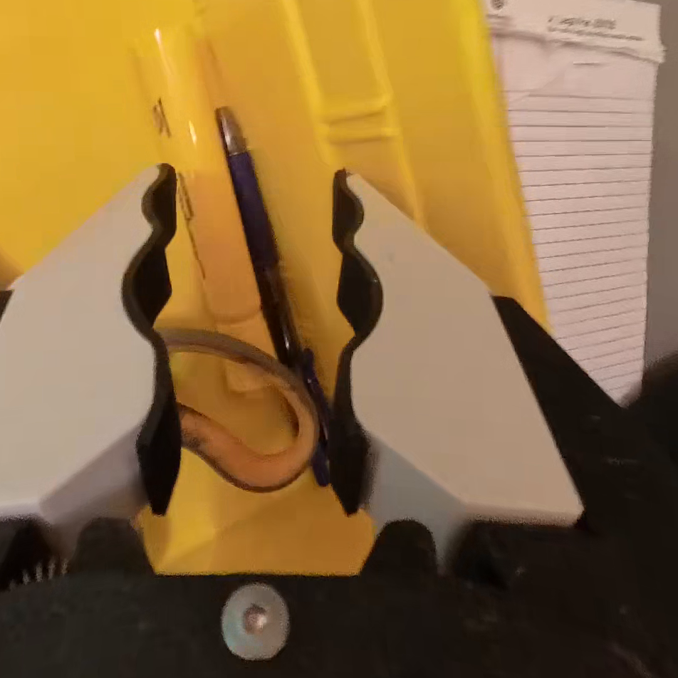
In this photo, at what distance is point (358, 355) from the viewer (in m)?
0.09

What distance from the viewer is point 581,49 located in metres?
0.25

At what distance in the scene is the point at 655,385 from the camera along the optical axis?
1.109 ft

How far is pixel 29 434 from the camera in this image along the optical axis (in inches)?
2.74

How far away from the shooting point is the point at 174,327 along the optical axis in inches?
7.38

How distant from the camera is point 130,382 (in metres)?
0.08

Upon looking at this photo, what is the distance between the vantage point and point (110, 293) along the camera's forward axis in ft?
0.29

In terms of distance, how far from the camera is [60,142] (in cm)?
15.1
